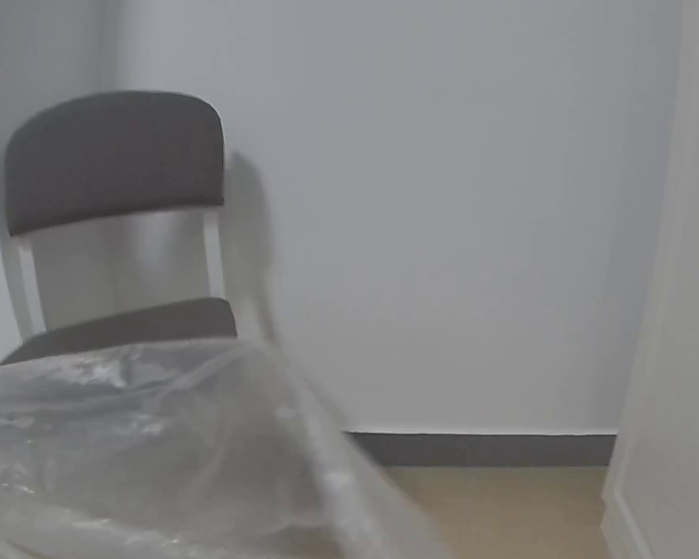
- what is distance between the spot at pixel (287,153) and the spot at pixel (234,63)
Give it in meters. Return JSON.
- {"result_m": 0.210}
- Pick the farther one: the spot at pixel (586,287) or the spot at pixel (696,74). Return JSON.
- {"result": "spot at pixel (586,287)"}
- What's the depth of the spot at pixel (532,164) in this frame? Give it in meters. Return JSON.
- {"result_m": 0.694}
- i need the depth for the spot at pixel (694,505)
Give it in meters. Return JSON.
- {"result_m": 0.285}
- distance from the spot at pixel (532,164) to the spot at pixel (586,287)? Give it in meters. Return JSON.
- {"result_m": 0.257}
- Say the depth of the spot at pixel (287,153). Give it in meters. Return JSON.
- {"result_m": 0.801}
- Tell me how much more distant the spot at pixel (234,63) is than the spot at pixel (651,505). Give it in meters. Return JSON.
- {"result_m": 0.408}
